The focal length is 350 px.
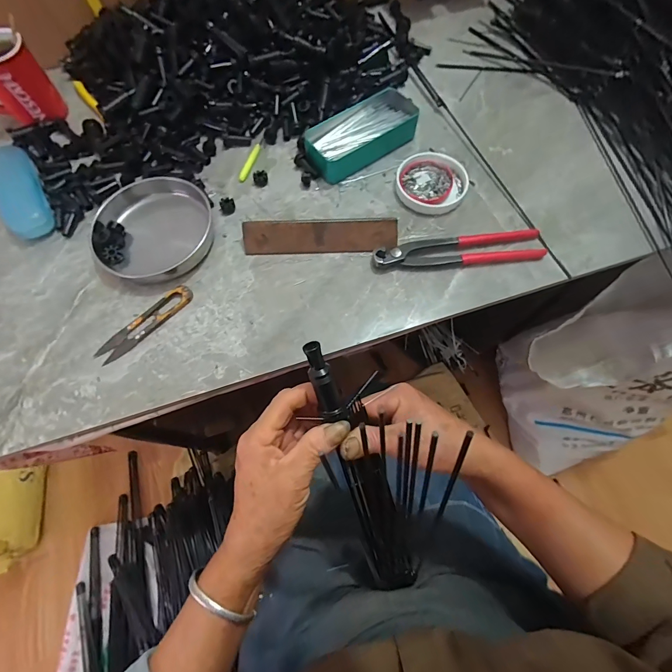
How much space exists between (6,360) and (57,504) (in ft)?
3.061

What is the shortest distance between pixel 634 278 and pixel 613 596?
2.041 ft

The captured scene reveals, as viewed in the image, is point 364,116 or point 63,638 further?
point 63,638

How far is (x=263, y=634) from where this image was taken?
411 mm

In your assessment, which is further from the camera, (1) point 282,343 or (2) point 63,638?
(2) point 63,638

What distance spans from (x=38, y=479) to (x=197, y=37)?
1.195 m

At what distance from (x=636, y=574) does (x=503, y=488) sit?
107mm

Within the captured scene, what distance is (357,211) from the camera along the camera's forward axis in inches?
17.45

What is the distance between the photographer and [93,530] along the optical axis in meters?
1.004

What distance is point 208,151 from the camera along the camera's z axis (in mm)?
484

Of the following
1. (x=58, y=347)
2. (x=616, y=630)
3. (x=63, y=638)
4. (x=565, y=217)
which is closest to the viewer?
(x=616, y=630)

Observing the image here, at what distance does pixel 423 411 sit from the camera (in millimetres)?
286

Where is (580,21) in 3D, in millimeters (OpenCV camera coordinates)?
(370, -475, 523)

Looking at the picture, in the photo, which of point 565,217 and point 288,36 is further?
point 288,36

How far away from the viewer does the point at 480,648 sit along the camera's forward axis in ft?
0.764

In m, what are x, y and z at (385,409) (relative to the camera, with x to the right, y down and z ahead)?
(0.042, 0.062, 0.293)

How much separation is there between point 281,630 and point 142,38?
79.0cm

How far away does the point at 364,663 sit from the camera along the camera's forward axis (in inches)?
9.32

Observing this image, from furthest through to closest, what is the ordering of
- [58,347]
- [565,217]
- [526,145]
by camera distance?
1. [526,145]
2. [565,217]
3. [58,347]

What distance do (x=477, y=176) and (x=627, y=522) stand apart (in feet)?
3.981

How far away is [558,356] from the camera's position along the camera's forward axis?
67.7cm

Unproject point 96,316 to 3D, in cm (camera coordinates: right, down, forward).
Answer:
(-27.5, -2.2, 39.7)

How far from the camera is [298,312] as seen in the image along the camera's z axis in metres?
0.389
